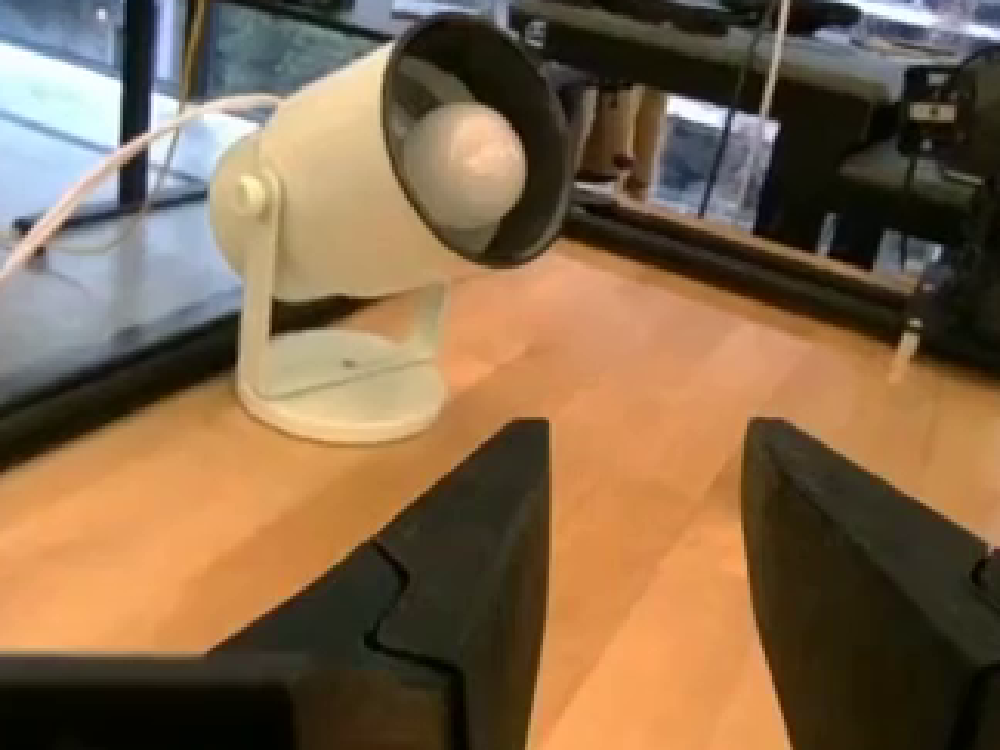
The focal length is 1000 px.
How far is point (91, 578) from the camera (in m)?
0.346
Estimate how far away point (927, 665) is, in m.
0.072
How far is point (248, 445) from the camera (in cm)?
44.0
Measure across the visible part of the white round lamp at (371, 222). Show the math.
True size ≈ 20.8 cm
Opposite edges: (249, 409), (499, 30)
Size in the image = √((499 - 249)² + (409 - 30)²) = 454 px
